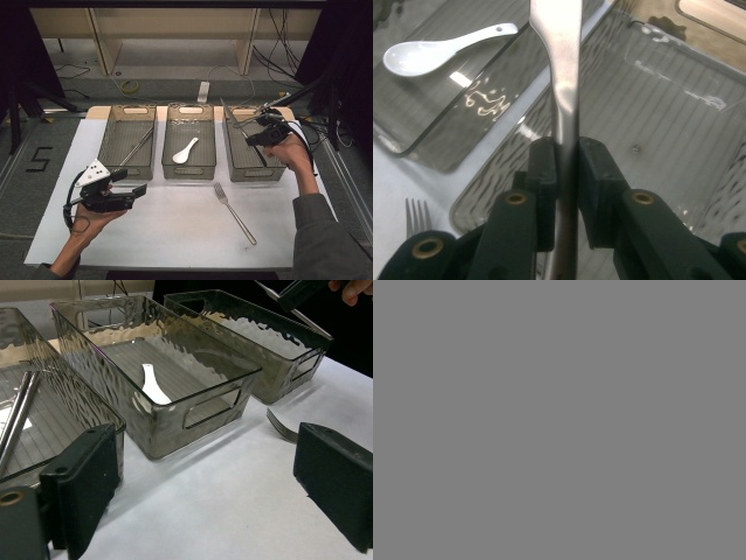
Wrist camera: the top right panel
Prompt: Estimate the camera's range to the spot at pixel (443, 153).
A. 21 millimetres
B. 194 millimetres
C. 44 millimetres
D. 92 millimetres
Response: B.

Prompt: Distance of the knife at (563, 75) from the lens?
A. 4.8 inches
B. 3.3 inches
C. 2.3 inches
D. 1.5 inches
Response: B.

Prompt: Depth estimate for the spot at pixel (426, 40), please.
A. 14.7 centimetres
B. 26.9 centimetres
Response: B.

